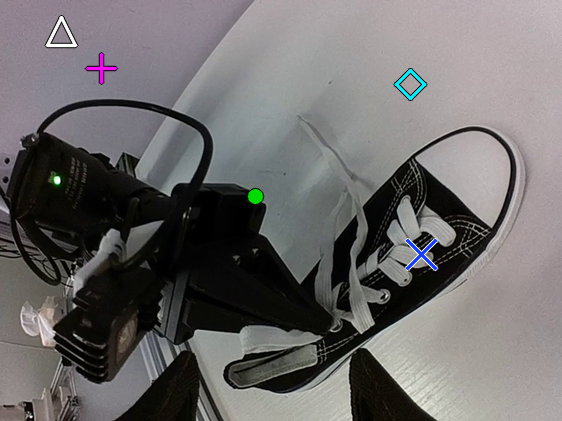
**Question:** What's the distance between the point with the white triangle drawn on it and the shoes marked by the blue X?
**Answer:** A string stretched from the point with the white triangle drawn on it to the shoes marked by the blue X would measure 63 centimeters.

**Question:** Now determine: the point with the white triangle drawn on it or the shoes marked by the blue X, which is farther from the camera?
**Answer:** Between the point with the white triangle drawn on it and the shoes marked by the blue X, the greater distance from the camera belongs to the point with the white triangle drawn on it.

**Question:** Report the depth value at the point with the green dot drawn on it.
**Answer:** The depth of the point with the green dot drawn on it is 32 centimeters.

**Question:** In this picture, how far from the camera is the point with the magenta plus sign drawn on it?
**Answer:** Looking through the camera, the point with the magenta plus sign drawn on it is about 47 centimeters away.

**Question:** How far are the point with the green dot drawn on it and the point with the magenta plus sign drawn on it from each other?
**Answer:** The estimated distance from the point with the magenta plus sign drawn on it to the point with the green dot drawn on it is 43 centimeters.

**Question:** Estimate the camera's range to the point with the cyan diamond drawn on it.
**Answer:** The depth of the point with the cyan diamond drawn on it is 24 centimeters.

